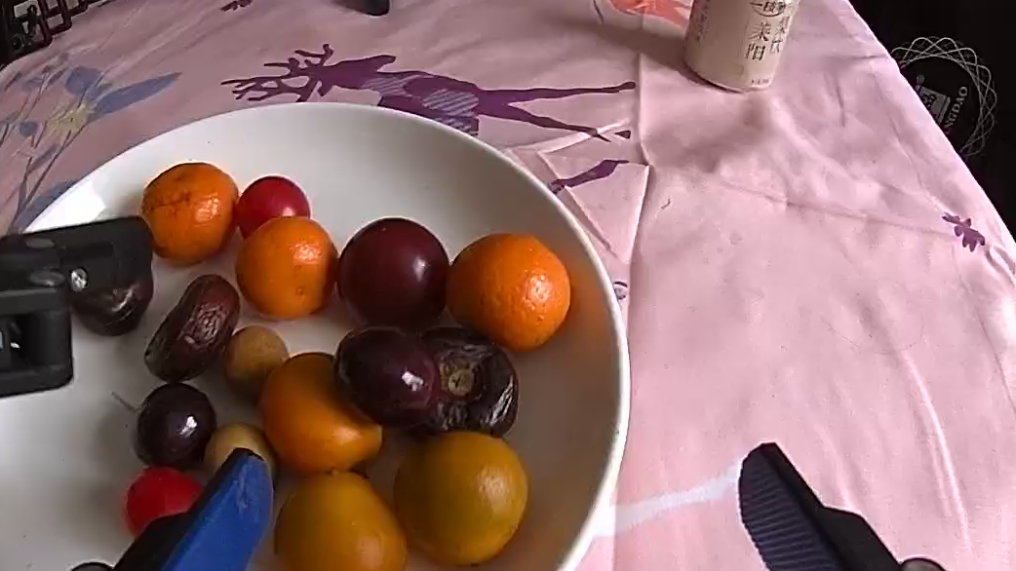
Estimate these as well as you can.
> If a robot sorting these two by position mixed up its rule and ordered them right-to-left instead of left-to-right, which comes first, the dark brown fruit at x=189, y=338 or the small orange at x=509, y=289?
the small orange
> Reading this image like a line of English text, which would you reach first, the small orange at x=509, y=289 or the dark brown fruit at x=189, y=338?
the dark brown fruit
